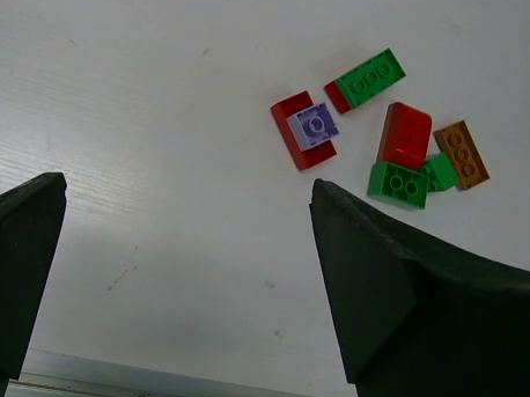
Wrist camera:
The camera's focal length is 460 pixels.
Q: In which direction, left or right, would the orange-brown brick near (454, 138) travel across the frame if it were brought toward the middle?
A: left
Q: If someone blew on the red lego near (407, 126) from the side facing away from the middle of the photo, which way would it drift in the image, left or right?
A: left
Q: With col = int(2 * x / width), which index would the orange-brown brick near (454, 138) get, column 1 or column 0?
A: column 1
Q: If this photo were printed and then turned round through a half circle, which side would the red lego near (407, 126) be on, right or left?
A: left
